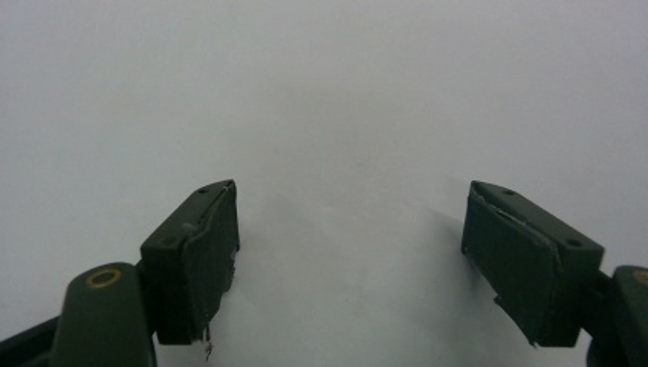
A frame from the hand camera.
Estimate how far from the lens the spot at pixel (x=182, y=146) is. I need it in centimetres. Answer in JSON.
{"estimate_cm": 15.1}
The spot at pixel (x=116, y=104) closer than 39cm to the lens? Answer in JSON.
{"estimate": true}
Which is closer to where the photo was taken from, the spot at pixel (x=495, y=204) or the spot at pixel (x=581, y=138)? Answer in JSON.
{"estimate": "spot at pixel (x=495, y=204)"}
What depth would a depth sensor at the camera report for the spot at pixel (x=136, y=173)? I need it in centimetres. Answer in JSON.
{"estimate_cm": 14.7}
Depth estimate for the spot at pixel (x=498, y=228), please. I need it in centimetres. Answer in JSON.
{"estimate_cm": 9.1}
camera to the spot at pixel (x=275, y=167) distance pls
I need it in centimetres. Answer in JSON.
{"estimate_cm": 15.0}
